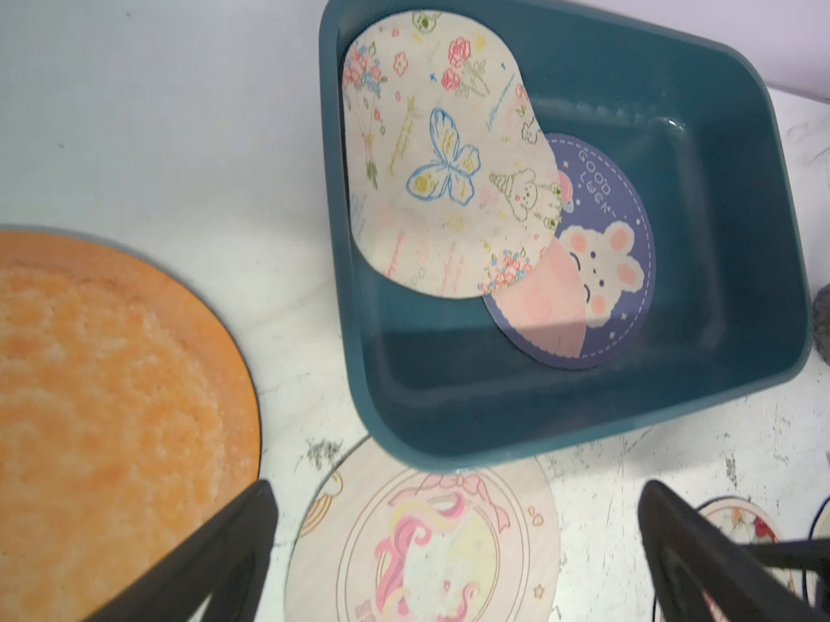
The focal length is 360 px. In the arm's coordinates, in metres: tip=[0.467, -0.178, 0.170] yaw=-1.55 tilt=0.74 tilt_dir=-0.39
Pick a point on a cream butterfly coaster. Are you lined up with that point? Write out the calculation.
Cream butterfly coaster: at (441, 165)
Where the gripper would land if lowered vertically: (409, 447)
Offset right in the picture ≈ 0.024 m
Offset up in the picture ≈ 0.157 m
Picture right, in the arm's axes = (cos(yaw), sin(yaw)) = (cos(-1.55), sin(-1.55)) = (0.021, -1.000)
Picture up, in the arm's axes = (-sin(yaw), cos(yaw)) = (1.000, 0.021)
Move = offset right × picture right + offset up × picture up = 0.024 × (0.021, -1.000) + 0.157 × (1.000, 0.021) = (0.158, -0.021) m
New position = tip + move = (0.467, -0.178) + (0.158, -0.021) = (0.625, -0.199) m
Distance to move = √(0.158² + (-0.021)²) = 0.159 m
Lined up (within 0.02 m)? 0.159 ≥ 0.02, so no
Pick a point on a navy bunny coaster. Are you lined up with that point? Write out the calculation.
Navy bunny coaster: at (601, 259)
Where the gripper would land if lowered vertically: (409, 447)
Offset right in the picture ≈ 0.164 m
Offset up in the picture ≈ 0.116 m
Picture right, in the arm's axes = (cos(yaw), sin(yaw)) = (cos(-1.55), sin(-1.55)) = (0.021, -1.000)
Picture up, in the arm's axes = (-sin(yaw), cos(yaw)) = (1.000, 0.021)
Move = offset right × picture right + offset up × picture up = 0.164 × (0.021, -1.000) + 0.116 × (1.000, 0.021) = (0.119, -0.162) m
New position = tip + move = (0.467, -0.178) + (0.119, -0.162) = (0.586, -0.340) m
Distance to move = √(0.119² + (-0.162)²) = 0.201 m
Lined up (within 0.02 m)? 0.201 ≥ 0.02, so no
